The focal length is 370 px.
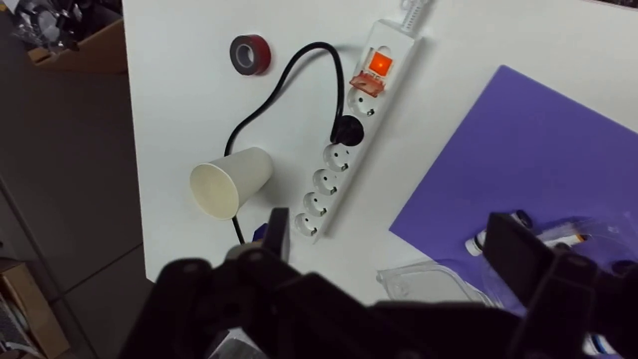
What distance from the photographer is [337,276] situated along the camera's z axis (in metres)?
0.619

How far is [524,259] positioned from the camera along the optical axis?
0.430 feet

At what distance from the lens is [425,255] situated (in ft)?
1.714

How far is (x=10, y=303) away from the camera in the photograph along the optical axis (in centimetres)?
110.8

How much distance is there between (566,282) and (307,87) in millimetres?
440

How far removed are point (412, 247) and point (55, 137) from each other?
1.246 metres

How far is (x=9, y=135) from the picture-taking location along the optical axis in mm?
1111

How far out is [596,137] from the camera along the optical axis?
373 millimetres

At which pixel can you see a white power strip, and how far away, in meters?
[344,159], 0.489 meters

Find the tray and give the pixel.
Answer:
[610, 230]

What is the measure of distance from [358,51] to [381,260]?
307 millimetres

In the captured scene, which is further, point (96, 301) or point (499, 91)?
point (96, 301)

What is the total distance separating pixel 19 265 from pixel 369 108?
4.082ft

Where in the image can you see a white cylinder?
(476, 244)

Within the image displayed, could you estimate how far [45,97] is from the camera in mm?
1189

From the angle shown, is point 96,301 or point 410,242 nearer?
point 410,242

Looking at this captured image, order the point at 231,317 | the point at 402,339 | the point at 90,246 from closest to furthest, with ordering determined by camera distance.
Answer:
1. the point at 402,339
2. the point at 231,317
3. the point at 90,246

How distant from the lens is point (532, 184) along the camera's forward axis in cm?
41.6

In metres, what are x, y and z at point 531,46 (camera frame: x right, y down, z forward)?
(0.212, -0.136, 0.369)

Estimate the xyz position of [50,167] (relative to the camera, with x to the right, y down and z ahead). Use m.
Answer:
(-0.885, -0.044, 1.200)
